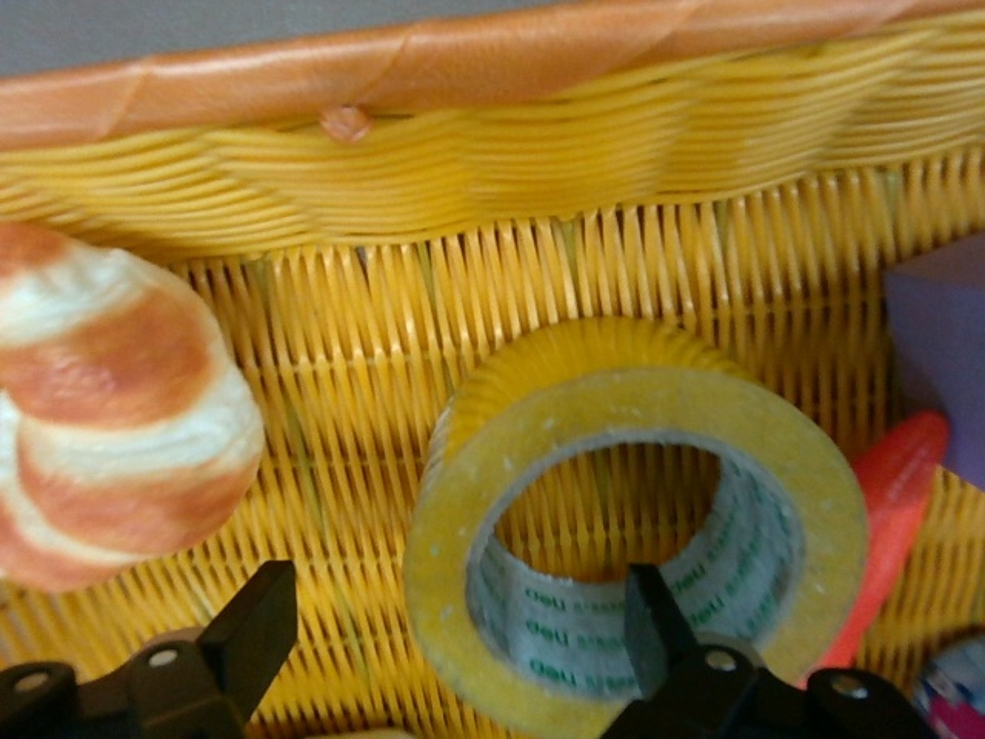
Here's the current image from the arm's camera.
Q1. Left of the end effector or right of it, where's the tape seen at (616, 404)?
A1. From what I can see, right.

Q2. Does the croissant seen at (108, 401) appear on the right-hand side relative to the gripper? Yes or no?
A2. no

